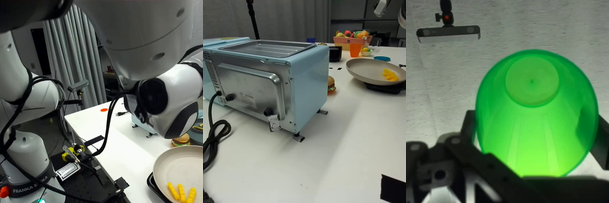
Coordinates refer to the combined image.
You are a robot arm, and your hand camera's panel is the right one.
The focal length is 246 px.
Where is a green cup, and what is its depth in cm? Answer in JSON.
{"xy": [534, 124], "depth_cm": 16.8}
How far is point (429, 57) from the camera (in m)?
0.962
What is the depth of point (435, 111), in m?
1.034
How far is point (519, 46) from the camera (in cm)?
99.0
